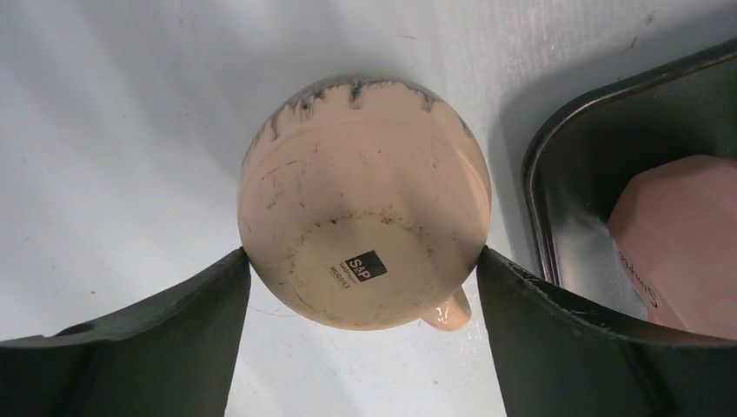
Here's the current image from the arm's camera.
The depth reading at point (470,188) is 110 millimeters.
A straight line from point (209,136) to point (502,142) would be 149 millimeters long.
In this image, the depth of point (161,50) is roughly 165 millimeters.
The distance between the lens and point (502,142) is 192 millimeters.
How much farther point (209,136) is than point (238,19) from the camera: 28 millimeters.
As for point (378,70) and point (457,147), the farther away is point (378,70).
